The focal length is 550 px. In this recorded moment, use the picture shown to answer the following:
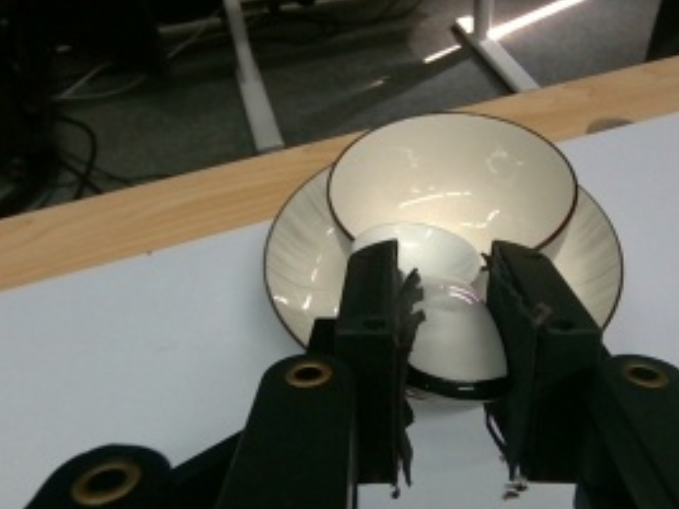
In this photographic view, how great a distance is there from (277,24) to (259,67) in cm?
30.9

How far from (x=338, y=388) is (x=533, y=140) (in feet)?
0.762

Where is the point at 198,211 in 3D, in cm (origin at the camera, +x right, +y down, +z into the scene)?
(-9.7, -3.0, 39.7)

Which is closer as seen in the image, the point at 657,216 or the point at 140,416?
the point at 140,416

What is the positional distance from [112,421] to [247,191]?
191mm

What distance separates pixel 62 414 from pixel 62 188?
1.363 metres

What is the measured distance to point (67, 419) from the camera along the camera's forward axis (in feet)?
0.885

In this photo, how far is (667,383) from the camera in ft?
0.219

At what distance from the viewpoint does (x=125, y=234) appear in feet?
1.271

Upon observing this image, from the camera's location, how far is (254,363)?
0.280 meters

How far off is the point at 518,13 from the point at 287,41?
811 mm

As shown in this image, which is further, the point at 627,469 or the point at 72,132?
the point at 72,132

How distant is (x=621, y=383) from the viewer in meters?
0.067

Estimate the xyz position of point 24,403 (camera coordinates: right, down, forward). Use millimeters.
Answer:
(-152, 73, 278)

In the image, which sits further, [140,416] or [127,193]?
[127,193]

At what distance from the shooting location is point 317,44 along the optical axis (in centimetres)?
190.1

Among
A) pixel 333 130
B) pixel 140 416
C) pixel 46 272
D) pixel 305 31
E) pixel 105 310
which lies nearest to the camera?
pixel 140 416

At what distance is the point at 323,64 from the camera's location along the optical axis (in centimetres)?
180.1

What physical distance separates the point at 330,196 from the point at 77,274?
0.575ft

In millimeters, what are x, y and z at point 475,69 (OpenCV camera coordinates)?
(428, -581, 1710)

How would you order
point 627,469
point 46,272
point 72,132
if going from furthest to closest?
1. point 72,132
2. point 46,272
3. point 627,469

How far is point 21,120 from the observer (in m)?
1.394

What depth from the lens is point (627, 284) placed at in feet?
0.943
